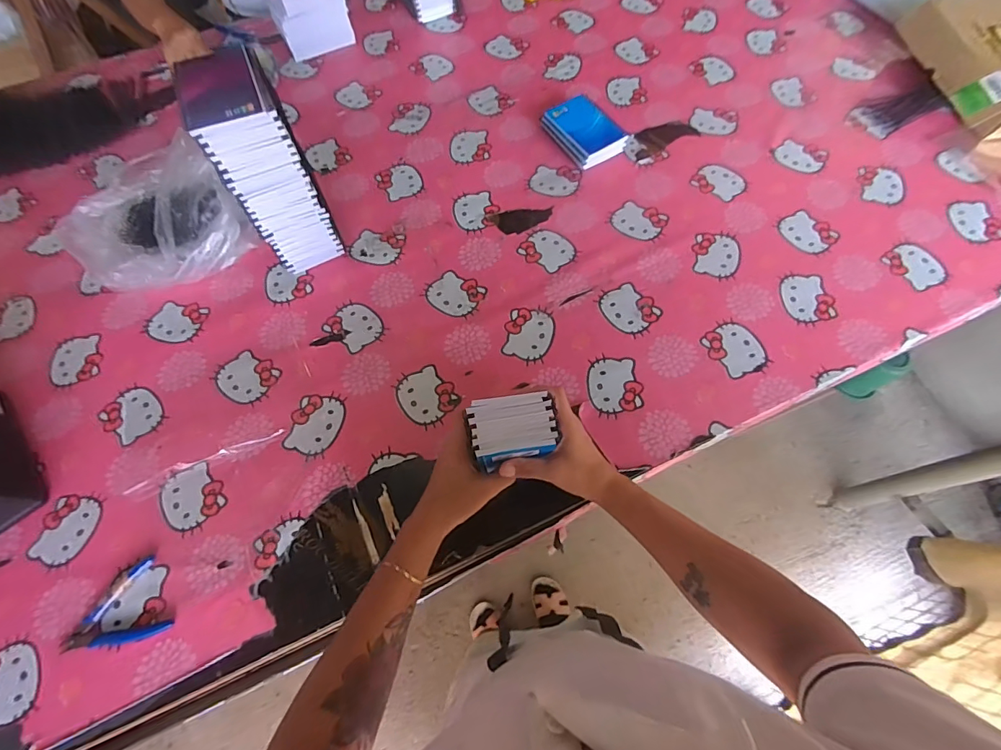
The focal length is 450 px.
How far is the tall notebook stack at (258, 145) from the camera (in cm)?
62.9
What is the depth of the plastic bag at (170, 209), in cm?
70.2
